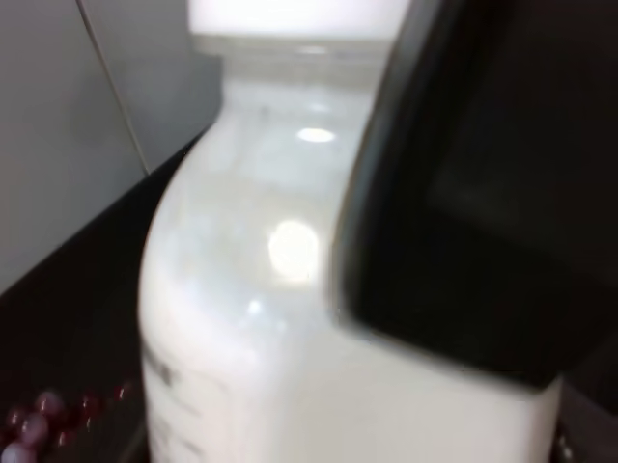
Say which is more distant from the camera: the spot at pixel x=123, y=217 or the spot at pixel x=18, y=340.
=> the spot at pixel x=123, y=217
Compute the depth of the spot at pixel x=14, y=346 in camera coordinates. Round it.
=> about 46 cm
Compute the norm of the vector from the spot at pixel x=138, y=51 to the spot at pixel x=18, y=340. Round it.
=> about 28 cm
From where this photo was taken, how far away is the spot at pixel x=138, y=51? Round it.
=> about 55 cm
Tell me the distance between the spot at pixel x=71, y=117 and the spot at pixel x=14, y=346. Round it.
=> about 20 cm
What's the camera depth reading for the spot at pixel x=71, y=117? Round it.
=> about 51 cm
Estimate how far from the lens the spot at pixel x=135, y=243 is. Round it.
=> about 53 cm
